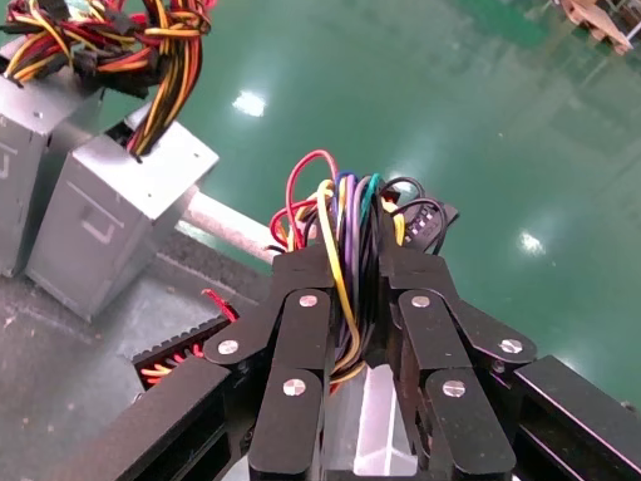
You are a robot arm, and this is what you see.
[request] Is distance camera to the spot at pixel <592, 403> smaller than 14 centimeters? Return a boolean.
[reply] True
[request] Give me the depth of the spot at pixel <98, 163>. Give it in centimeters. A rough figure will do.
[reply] Approximately 34 centimeters.
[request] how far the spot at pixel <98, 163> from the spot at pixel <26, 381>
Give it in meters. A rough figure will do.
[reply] approx 0.17 meters
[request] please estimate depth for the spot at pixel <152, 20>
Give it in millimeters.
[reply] It's 326 millimeters away.
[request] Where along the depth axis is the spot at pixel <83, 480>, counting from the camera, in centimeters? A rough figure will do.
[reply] Its depth is about 7 centimeters.
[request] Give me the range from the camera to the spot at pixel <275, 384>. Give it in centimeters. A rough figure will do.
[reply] It's 9 centimeters away.
